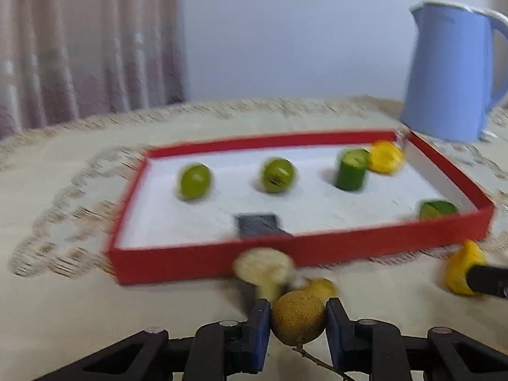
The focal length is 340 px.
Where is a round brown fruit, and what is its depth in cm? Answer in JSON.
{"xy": [299, 317], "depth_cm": 12.4}
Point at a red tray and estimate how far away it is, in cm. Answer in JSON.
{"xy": [345, 247], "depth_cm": 23.7}
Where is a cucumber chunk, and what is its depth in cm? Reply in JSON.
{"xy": [353, 170], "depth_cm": 32.3}
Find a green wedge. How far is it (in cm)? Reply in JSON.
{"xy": [436, 208], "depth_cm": 26.3}
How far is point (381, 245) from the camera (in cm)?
24.4
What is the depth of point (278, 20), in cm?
110.8
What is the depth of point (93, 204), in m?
0.316
